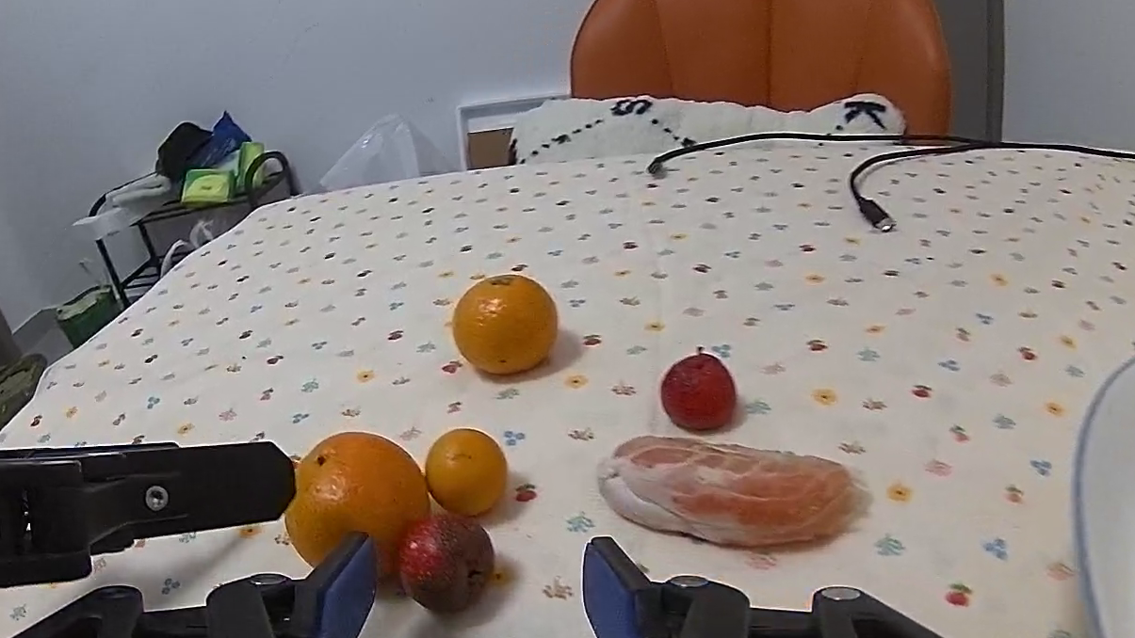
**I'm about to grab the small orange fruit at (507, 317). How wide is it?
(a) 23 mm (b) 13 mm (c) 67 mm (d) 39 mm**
(d)

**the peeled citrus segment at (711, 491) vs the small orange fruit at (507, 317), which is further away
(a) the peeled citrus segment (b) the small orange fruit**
(b)

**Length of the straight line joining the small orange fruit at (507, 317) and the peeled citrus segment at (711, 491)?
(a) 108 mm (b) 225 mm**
(a)

